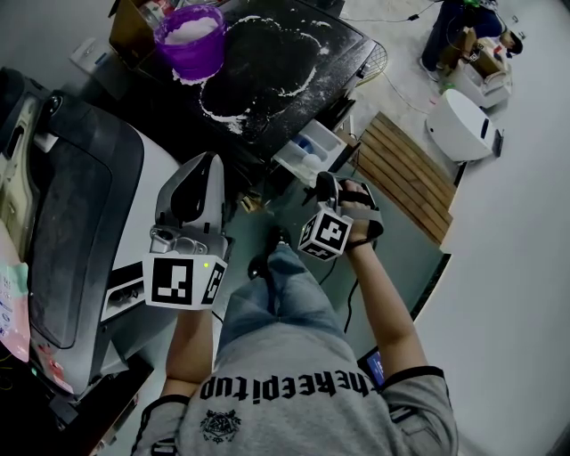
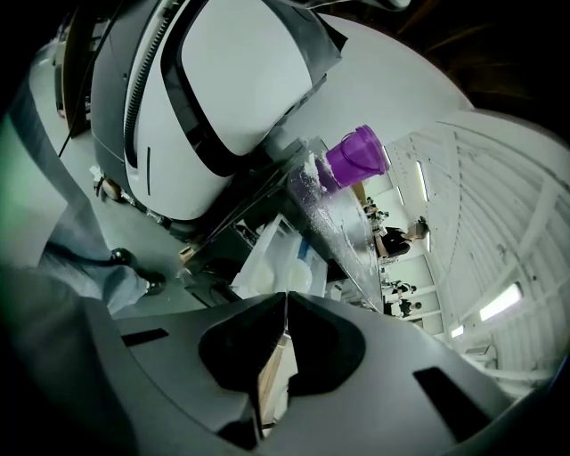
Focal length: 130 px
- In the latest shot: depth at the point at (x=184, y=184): 37 cm
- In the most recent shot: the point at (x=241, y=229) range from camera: 24 cm
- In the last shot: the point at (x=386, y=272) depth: 486 cm
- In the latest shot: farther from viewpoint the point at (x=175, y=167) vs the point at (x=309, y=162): the point at (x=175, y=167)
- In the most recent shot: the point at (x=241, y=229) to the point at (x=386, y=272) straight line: 662 cm
